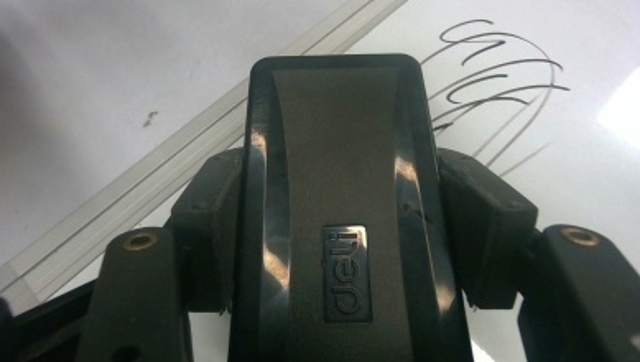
**Question:** Quick one: depth of the white board at (604, 32)?
**Answer:** 6.0 inches

**Question:** Is the glossy black eraser at (338, 196) more than 1.7 inches from where the picture was taken?
**Answer:** yes

**Question:** Less than 4.7 inches from the camera: is that where the black whiteboard eraser at (334, 219) is?
**Answer:** yes

